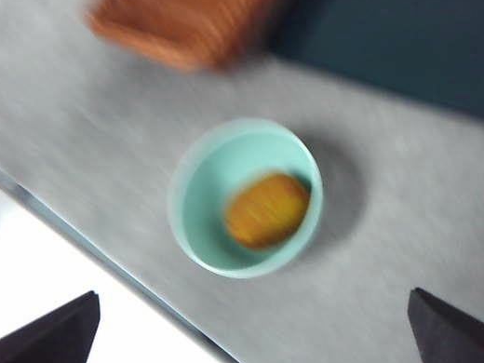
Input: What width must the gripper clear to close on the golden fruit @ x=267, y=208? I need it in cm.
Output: approx. 6.7cm
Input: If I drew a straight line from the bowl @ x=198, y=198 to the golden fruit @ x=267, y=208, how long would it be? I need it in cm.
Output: approx. 6.7cm
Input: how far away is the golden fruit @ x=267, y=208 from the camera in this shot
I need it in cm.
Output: approx. 31.1cm
